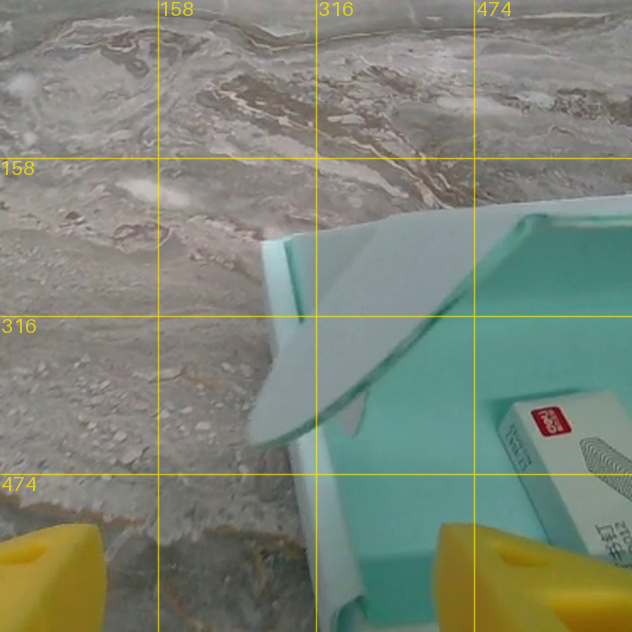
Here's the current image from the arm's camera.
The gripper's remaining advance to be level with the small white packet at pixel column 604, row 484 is 65 mm.
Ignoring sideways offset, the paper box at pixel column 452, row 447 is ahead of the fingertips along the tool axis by 87 mm.
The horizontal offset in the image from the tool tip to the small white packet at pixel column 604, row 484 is 86 mm to the right.
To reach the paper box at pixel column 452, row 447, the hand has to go right.
